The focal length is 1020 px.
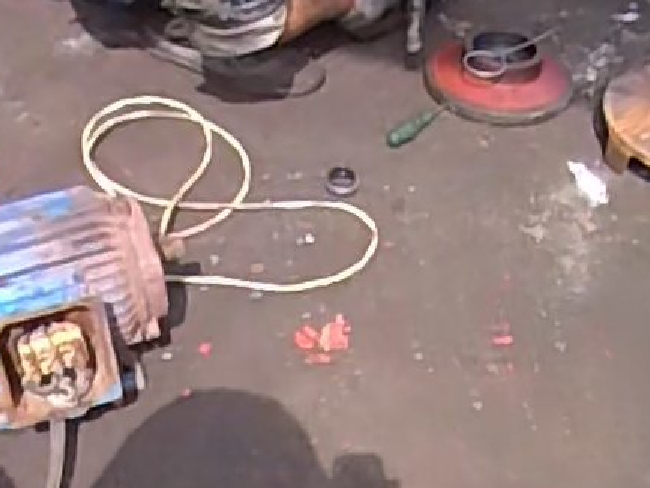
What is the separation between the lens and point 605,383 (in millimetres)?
1054

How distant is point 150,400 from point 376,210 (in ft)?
1.24

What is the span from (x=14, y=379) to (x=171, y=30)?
2.119 feet

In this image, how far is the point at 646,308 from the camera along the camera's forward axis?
44.88 inches

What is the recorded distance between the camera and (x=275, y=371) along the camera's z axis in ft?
3.45

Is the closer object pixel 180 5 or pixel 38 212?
pixel 38 212

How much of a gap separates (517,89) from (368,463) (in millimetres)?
645

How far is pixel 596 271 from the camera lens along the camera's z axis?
1.18m

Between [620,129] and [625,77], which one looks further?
[625,77]

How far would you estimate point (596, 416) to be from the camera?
1022 mm

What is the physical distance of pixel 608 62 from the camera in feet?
4.95

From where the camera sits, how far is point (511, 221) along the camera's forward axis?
1.24m

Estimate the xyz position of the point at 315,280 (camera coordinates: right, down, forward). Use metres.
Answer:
(-0.010, 0.040, 1.144)

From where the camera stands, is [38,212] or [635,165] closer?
[38,212]

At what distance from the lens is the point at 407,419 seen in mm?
1011

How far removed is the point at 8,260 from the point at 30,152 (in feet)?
1.44

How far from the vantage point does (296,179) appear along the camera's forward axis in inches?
50.10

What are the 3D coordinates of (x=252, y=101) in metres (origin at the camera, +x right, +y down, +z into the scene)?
(-0.098, -0.195, 1.405)

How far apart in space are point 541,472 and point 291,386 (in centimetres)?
26.2

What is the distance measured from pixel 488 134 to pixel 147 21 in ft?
1.67

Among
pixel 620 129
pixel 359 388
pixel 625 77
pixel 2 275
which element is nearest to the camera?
pixel 2 275

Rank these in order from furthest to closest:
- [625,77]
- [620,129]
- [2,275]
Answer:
[625,77] → [620,129] → [2,275]

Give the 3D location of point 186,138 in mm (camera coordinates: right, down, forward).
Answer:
(-180, -137, 1344)
